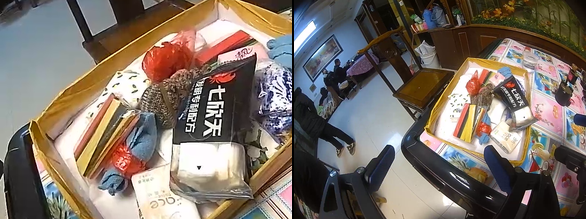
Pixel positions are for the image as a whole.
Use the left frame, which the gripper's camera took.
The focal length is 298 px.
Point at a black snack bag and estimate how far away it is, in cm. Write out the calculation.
Pixel: (219, 114)
Edges: (175, 127), (247, 129)
Size in the image = √((247 − 175)² + (129 − 127)²) = 72 px
True size ≈ 5.5 cm
Distance from the camera = focal length × true size / size in the image = 298 × 5.5 / 72 = 22.8 cm
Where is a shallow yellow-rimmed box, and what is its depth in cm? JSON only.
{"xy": [284, 154], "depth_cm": 24.6}
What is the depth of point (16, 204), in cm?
30.5
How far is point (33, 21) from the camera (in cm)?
272.8
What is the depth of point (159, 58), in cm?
30.1
